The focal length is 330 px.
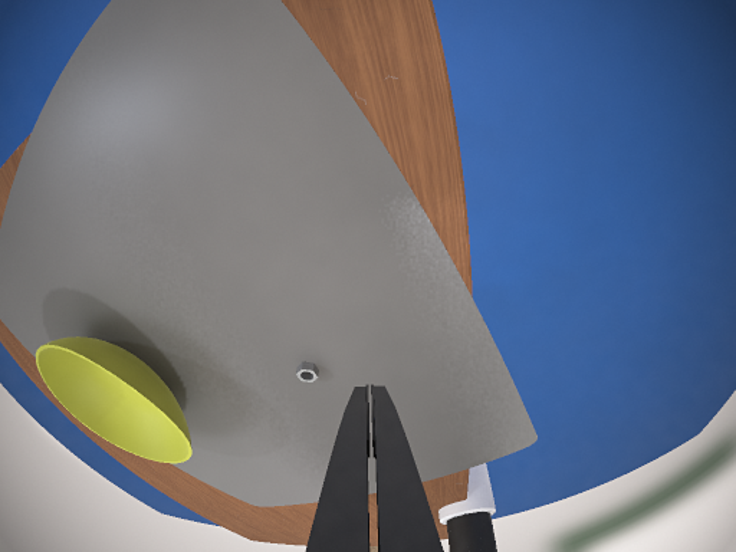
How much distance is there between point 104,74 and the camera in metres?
0.103

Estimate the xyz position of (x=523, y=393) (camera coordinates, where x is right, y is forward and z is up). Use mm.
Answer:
(831, 1535, -625)

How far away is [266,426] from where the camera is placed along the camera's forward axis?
25.7 centimetres

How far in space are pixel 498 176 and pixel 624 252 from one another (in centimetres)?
70.5

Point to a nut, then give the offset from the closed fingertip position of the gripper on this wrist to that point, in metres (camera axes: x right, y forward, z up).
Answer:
(305,374), offset (-0.043, 0.097, -0.023)

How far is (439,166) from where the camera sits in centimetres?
13.9

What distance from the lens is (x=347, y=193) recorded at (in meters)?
0.146

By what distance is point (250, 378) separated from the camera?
21.9 centimetres

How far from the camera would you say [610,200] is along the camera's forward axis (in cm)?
94.2

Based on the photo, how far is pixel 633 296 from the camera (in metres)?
1.189

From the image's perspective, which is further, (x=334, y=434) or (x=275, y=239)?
(x=334, y=434)

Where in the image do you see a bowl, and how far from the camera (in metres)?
(115, 400), 0.237 metres

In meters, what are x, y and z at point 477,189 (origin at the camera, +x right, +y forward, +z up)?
(0.338, 0.944, 0.267)

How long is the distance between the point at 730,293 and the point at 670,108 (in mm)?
1588

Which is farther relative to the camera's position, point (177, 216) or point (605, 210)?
point (605, 210)

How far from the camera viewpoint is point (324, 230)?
156 millimetres

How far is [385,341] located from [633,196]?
1.274 metres

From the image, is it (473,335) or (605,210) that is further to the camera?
(605,210)

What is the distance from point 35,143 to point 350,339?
0.801 feet
